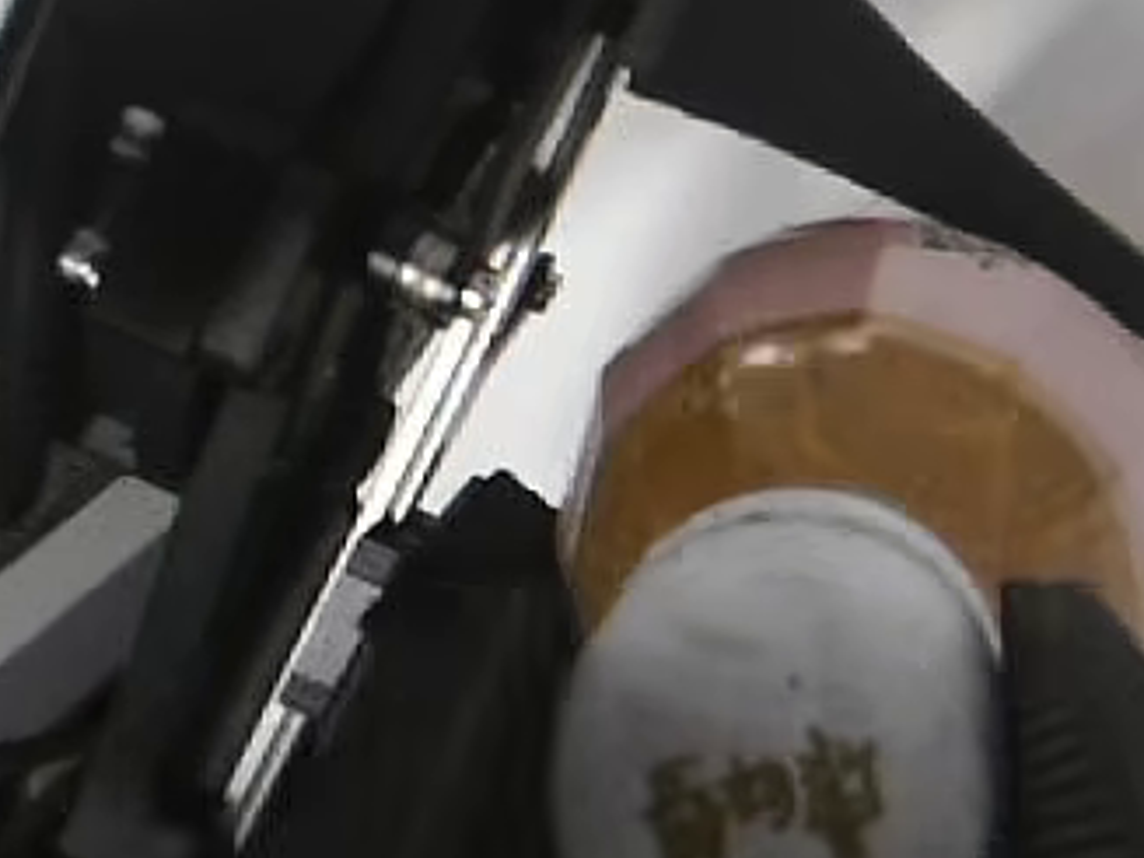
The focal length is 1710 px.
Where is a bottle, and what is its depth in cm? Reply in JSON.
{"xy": [883, 421], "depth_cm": 13.6}
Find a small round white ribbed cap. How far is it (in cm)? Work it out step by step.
Position in the image: (774, 754)
Edges: (558, 747), (992, 757)
Size in the image = sqrt((992 - 558)^2 + (757 - 747)^2) = 434 px
Physical size ≈ 2.6 cm
Distance from the camera = focal length * physical size / size in the image = 1710 * 2.6 / 434 = 10.2 cm
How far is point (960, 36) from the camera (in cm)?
31.1
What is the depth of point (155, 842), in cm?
18.4
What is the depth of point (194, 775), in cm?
18.6
